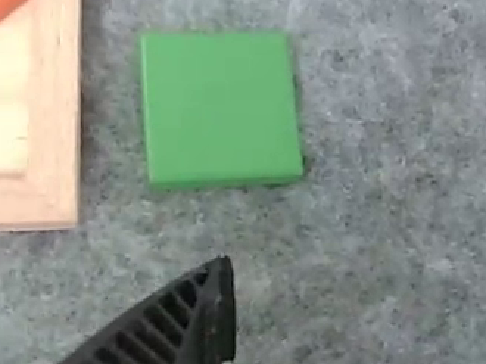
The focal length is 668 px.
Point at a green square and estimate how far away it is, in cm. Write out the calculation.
Pixel: (220, 106)
Edge pixels: (143, 111), (296, 106)
Size in the image = √((296 - 143)² + (111 - 106)²) = 153 px
Actual size ≈ 3.6 cm
Distance = focal length · actual size / size in the image = 668 · 3.6 / 153 = 15.7 cm
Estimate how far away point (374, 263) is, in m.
0.162
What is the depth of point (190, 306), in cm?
11.6
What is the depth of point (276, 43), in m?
0.162
